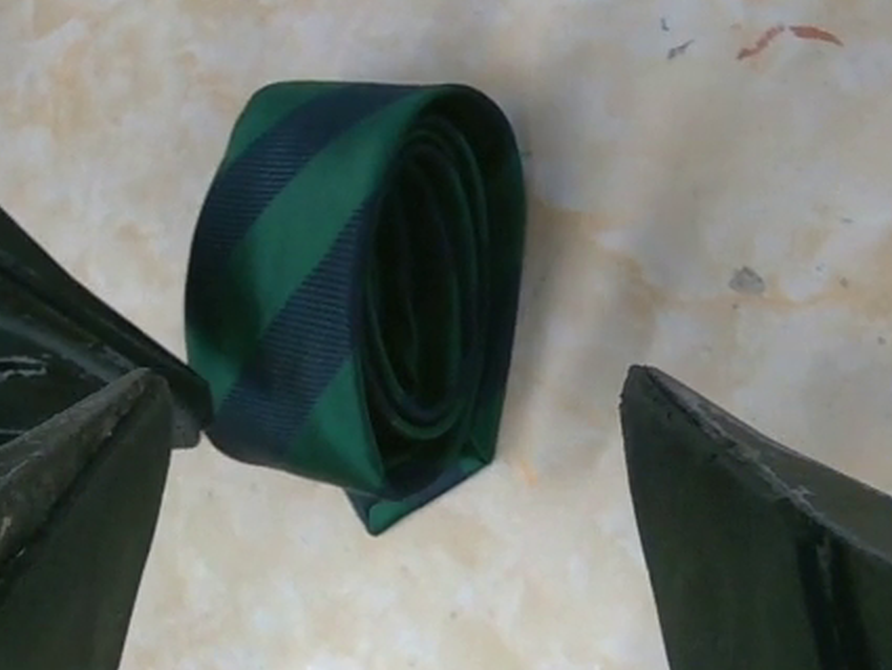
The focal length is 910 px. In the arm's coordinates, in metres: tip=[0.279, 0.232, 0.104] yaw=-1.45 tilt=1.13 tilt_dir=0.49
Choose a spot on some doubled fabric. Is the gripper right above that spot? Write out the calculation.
Doubled fabric: at (362, 221)
Going straight down, the gripper lands at: (629, 390)
Error right in the image ≈ -0.033 m
Error up in the image ≈ 0.036 m
Image right, in the arm's axes = (cos(yaw), sin(yaw)) = (cos(-1.45), sin(-1.45)) = (0.121, -0.993)
Image up, in the arm's axes = (-sin(yaw), cos(yaw)) = (0.993, 0.121)
Move = error right × image right + error up × image up = -0.033 × (0.121, -0.993) + 0.036 × (0.993, 0.121) = (0.032, 0.037) m
New position = tip + move = (0.279, 0.232) + (0.032, 0.037) = (0.311, 0.269) m
Distance to move = √(0.032² + 0.037²) = 0.049 m
Lined up (within 0.02 m)? 0.049 ≥ 0.02, so no
